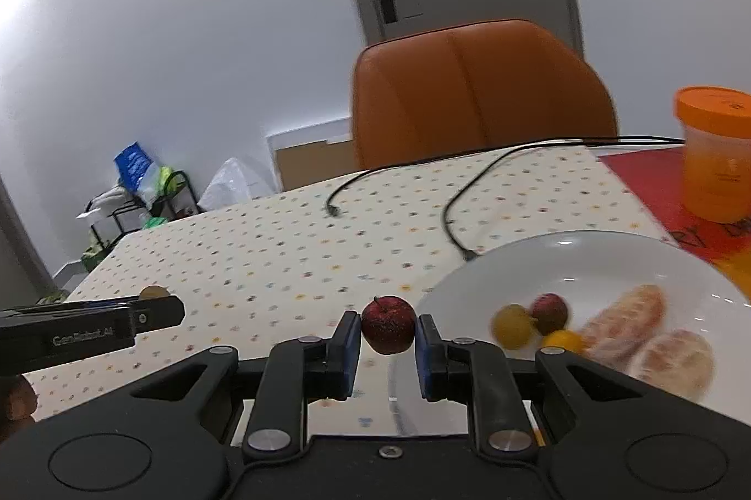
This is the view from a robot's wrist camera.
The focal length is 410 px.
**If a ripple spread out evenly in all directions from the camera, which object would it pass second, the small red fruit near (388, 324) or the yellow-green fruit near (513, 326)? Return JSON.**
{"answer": "the yellow-green fruit"}

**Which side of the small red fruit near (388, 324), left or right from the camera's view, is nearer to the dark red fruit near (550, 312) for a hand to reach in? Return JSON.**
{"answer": "right"}

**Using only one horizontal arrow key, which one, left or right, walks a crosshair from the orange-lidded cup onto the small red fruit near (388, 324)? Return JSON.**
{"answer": "left"}

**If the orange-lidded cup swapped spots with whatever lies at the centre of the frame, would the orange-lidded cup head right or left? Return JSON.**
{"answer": "left"}

